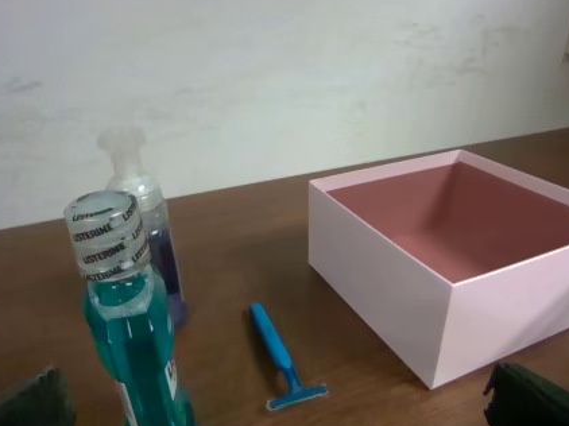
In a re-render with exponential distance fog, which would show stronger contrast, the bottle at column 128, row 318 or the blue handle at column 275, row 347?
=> The bottle
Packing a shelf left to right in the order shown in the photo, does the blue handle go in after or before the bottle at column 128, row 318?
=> After
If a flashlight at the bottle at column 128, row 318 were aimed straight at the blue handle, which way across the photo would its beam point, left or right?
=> Right
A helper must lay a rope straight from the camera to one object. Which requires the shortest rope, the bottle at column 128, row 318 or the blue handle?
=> The bottle
